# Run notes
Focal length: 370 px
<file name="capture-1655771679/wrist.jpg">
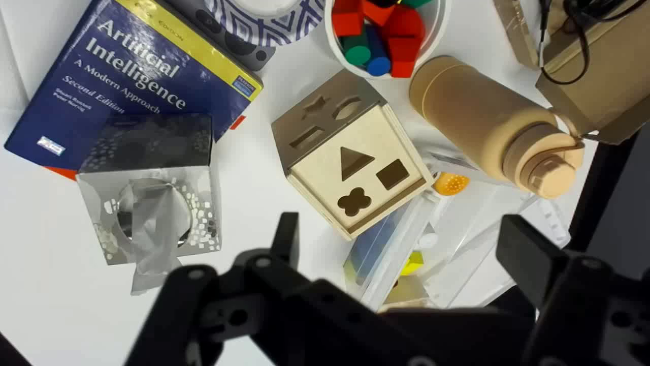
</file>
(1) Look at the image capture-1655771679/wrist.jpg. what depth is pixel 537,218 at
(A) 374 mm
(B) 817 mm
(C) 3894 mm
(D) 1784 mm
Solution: (B)
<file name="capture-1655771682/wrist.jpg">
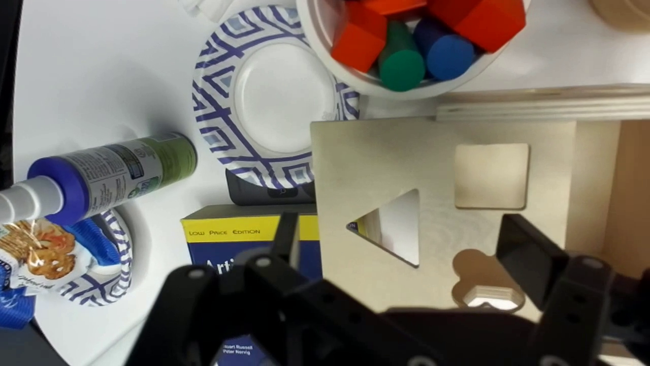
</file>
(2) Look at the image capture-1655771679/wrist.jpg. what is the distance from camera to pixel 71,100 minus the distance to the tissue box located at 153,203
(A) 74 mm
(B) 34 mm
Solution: (A)
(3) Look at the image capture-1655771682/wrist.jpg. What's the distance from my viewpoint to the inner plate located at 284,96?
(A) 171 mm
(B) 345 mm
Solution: (B)
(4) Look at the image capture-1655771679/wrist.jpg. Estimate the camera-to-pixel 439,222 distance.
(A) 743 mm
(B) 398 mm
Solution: (A)
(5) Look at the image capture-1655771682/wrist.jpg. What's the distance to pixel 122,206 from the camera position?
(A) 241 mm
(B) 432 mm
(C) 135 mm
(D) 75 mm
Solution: (B)
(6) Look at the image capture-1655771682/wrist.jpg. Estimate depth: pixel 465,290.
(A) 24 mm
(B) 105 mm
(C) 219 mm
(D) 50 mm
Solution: (C)
